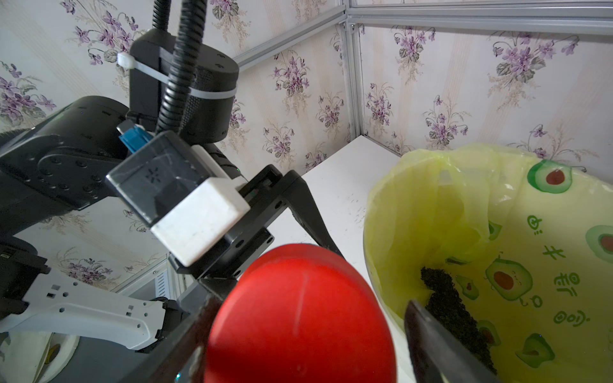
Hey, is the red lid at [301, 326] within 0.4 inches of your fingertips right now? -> Nope.
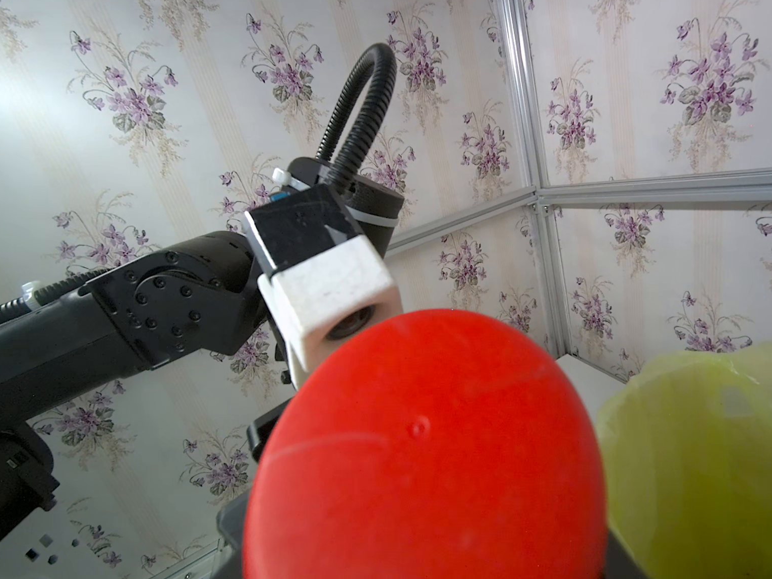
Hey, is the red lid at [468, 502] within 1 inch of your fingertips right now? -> Nope.
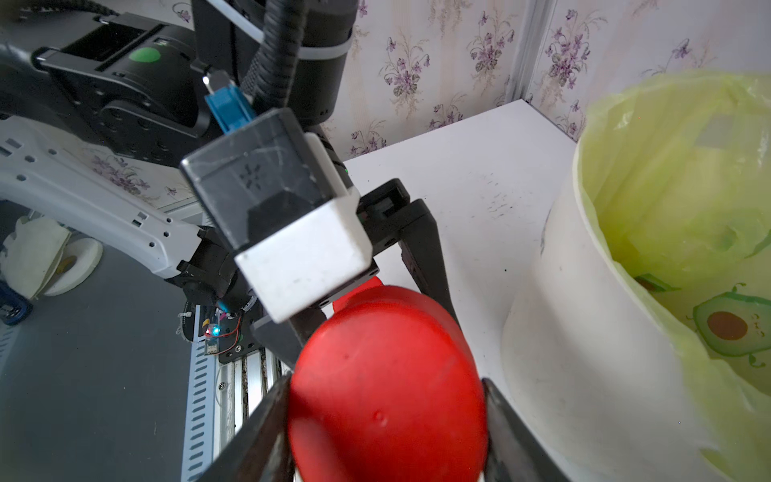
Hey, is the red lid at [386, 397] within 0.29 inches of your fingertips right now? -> Nope.
